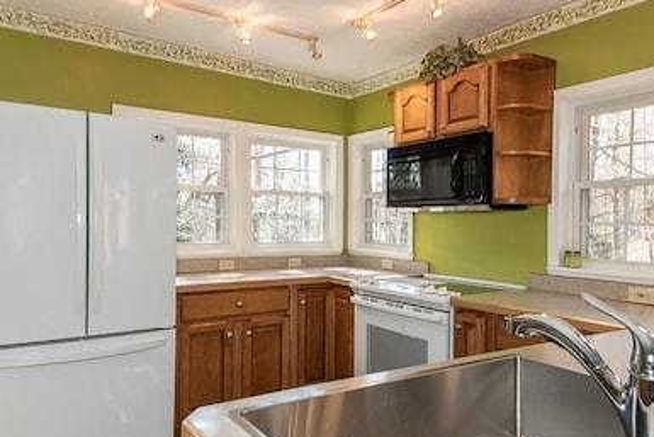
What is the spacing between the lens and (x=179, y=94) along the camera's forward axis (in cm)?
345

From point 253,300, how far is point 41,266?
1.27 m

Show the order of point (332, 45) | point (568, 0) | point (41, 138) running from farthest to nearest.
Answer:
point (332, 45), point (568, 0), point (41, 138)

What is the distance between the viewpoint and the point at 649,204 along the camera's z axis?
255cm

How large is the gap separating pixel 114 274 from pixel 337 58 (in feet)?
7.26

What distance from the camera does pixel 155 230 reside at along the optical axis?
253cm

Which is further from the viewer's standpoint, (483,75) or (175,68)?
(175,68)

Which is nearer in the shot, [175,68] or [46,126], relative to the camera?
[46,126]

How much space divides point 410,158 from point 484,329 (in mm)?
1274

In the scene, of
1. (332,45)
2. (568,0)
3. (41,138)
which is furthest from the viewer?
(332,45)

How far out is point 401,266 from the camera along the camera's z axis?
3784mm

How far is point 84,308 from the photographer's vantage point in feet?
7.64

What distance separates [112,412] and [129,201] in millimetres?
1039

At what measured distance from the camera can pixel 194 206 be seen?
362 centimetres

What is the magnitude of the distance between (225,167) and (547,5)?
92.8 inches

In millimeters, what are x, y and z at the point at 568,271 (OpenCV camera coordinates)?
(1342, 294, 2743)

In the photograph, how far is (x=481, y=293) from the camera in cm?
279

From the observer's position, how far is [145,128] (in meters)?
2.50

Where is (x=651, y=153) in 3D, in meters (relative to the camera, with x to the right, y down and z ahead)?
(1.68, -0.33, 2.56)

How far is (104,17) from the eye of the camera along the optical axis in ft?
9.75

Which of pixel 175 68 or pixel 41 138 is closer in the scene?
pixel 41 138

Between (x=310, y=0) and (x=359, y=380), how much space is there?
221 centimetres

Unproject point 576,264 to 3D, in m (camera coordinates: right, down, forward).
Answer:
(1.38, 0.26, 2.73)
